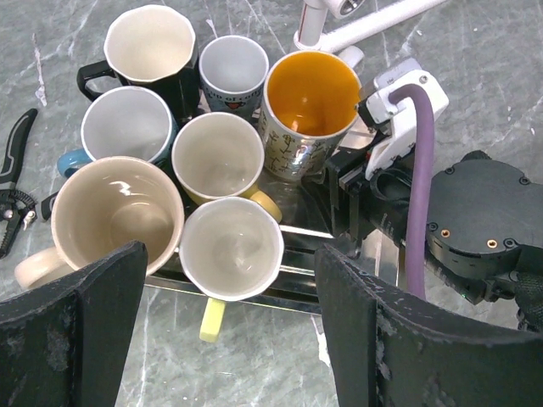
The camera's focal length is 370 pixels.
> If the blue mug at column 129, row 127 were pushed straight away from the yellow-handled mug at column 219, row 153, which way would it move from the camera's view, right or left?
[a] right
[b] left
b
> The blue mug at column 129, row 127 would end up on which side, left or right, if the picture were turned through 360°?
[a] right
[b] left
b
